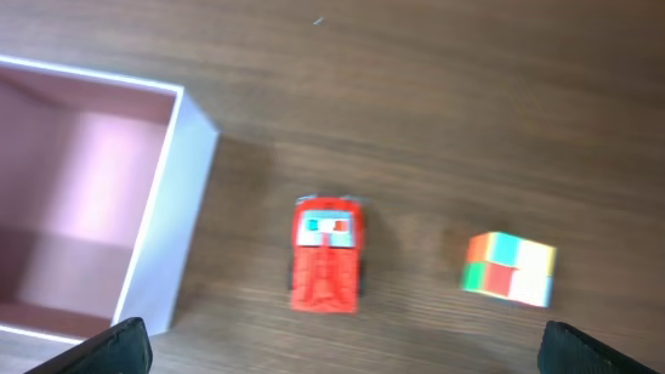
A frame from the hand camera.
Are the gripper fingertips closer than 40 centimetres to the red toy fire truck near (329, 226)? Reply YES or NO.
YES
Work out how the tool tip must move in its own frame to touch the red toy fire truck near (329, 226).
left by 1.6 centimetres, down by 7.5 centimetres and forward by 18.9 centimetres
